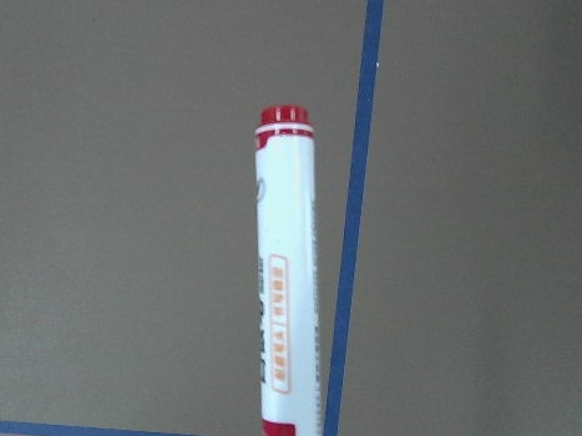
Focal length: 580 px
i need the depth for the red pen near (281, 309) around 13.3 centimetres
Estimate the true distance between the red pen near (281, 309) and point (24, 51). around 30.4 centimetres
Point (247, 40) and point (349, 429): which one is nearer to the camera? point (247, 40)
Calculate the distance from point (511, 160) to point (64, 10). around 29.8 centimetres
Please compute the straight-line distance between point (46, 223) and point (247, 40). around 17.8 centimetres
